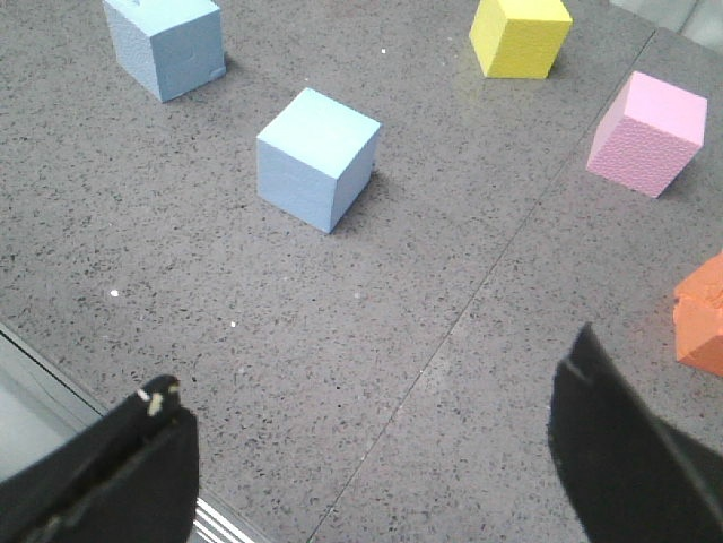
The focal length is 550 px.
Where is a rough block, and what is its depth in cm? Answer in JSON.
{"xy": [698, 294], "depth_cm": 36.9}
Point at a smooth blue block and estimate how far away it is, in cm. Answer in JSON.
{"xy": [166, 40], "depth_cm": 39.9}
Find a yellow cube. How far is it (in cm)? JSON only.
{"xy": [515, 34], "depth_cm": 47.8}
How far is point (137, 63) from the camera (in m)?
0.43
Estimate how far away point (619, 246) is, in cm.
41.8
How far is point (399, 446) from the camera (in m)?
0.31
